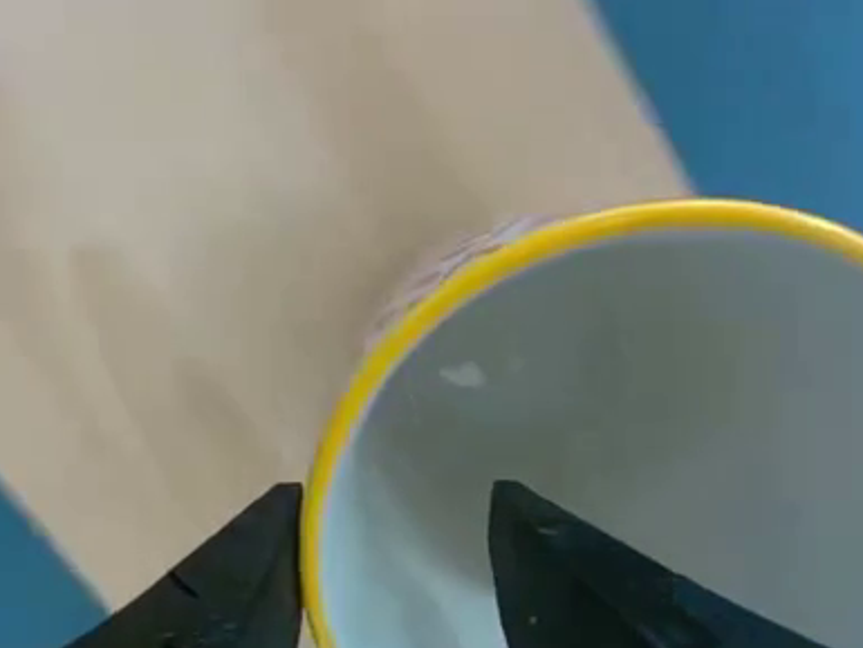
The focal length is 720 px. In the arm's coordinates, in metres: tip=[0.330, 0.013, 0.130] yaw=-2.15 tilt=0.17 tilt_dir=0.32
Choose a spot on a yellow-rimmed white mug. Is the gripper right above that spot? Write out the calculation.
Yellow-rimmed white mug: pixel (689, 514)
Going straight down, the gripper lands at: (430, 393)
Offset right in the picture ≈ 0.048 m
Offset up in the picture ≈ -0.007 m
Picture right, in the arm's axes = (cos(yaw), sin(yaw)) = (cos(-2.15), sin(-2.15)) = (-0.547, -0.837)
Picture up, in the arm's axes = (-sin(yaw), cos(yaw)) = (0.837, -0.547)
Move = offset right × picture right + offset up × picture up = 0.048 × (-0.547, -0.837) + (-0.007) × (0.837, -0.547) = (-0.032, -0.036) m
Goal = tip + move = (0.330, 0.013) + (-0.032, -0.036) = (0.298, -0.023) m
Length of the move = √((-0.032)² + (-0.036)²) = 0.048 m
Lined up (within 0.02 m)? 0.048 ≥ 0.02, so no
